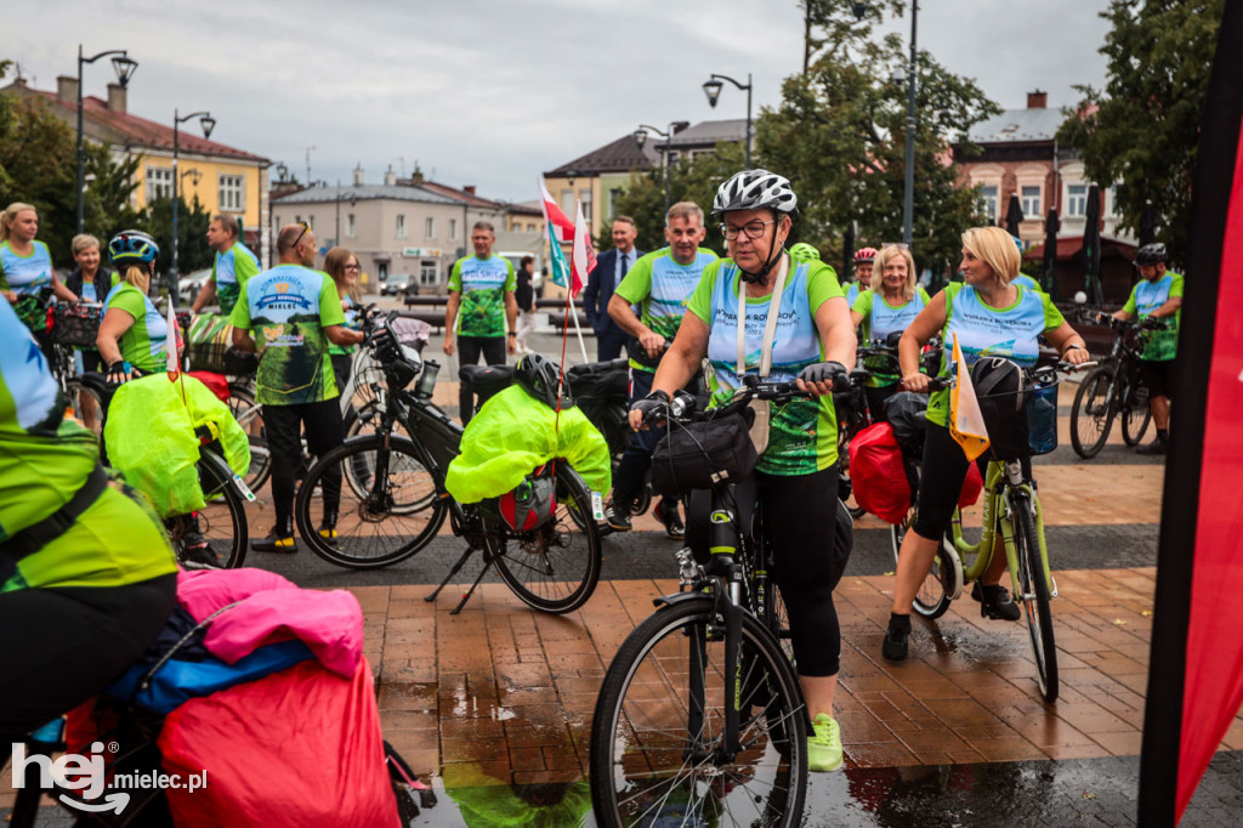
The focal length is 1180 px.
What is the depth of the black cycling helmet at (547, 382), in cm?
557.0
